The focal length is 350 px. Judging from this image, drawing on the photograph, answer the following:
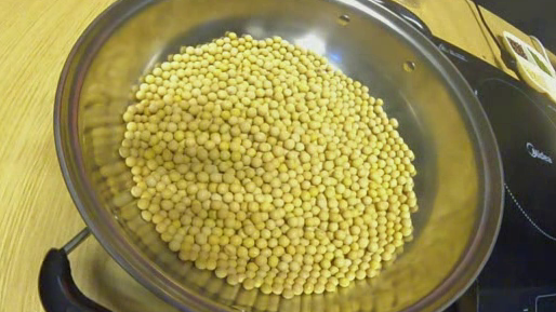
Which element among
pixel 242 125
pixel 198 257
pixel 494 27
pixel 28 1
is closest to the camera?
pixel 198 257

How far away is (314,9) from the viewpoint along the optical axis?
234 millimetres

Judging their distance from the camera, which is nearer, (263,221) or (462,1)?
(263,221)

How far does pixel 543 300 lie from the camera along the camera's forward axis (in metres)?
0.17

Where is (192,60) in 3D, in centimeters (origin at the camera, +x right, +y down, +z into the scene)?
(-5.5, -7.0, 20.9)

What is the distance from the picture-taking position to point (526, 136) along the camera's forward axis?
0.26 meters

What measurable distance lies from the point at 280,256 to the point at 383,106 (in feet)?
0.48

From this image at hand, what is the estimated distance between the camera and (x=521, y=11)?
0.59 m

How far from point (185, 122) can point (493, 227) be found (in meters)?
0.19

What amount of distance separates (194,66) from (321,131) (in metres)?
0.09

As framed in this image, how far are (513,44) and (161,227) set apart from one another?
0.62 meters

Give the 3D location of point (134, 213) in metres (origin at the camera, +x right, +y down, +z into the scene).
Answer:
(-0.067, 0.030, 0.148)

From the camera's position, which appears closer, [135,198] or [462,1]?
[135,198]

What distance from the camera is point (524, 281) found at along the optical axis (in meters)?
0.17

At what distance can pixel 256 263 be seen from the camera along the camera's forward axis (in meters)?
0.16

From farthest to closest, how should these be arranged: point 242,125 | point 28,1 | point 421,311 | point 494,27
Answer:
point 494,27, point 28,1, point 242,125, point 421,311

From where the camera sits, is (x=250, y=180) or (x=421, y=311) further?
(x=250, y=180)

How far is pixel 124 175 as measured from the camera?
157mm

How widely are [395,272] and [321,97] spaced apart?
0.444ft

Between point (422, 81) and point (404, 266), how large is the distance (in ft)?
0.49

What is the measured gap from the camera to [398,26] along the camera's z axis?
0.754 feet

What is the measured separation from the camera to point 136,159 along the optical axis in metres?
0.17

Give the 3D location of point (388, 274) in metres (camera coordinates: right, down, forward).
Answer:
(0.059, 0.071, 0.165)
